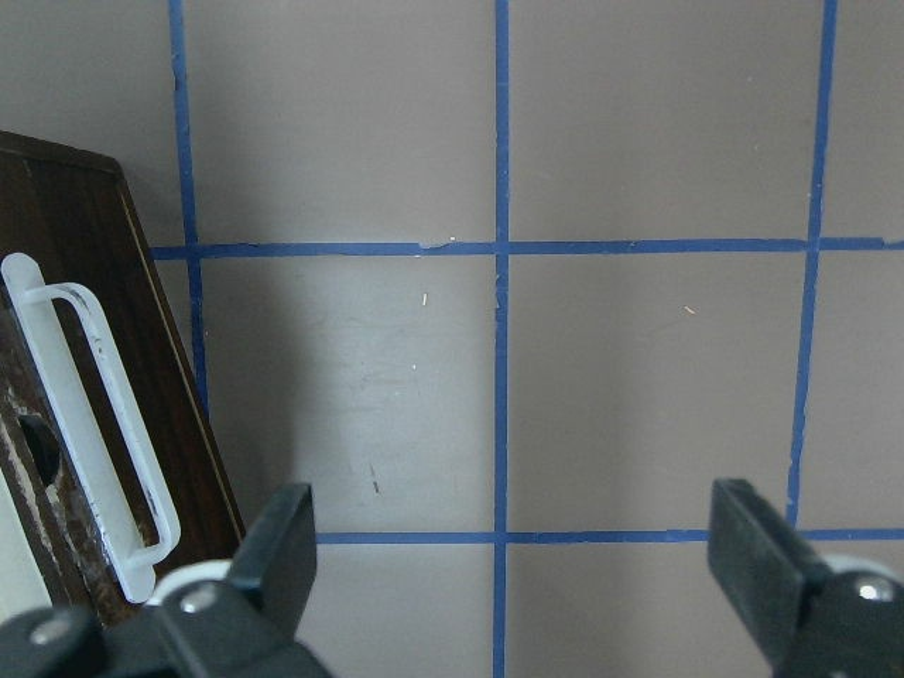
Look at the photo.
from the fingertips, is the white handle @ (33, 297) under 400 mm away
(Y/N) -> Y
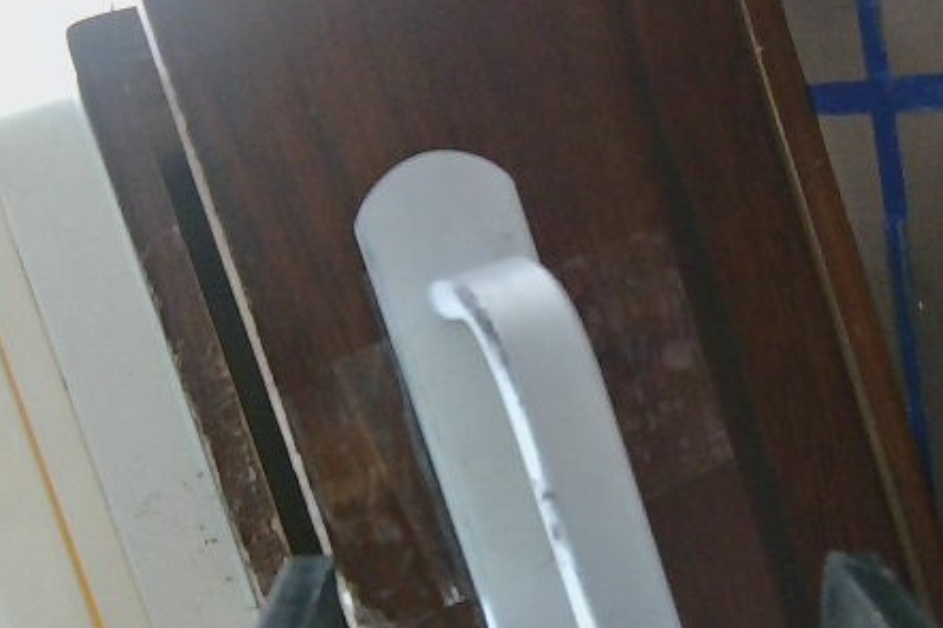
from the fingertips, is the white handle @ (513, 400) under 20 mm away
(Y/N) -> N
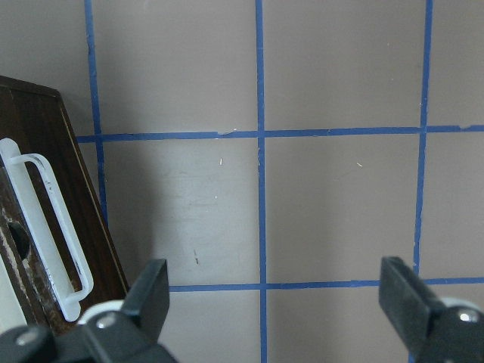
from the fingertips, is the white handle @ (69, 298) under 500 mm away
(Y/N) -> Y
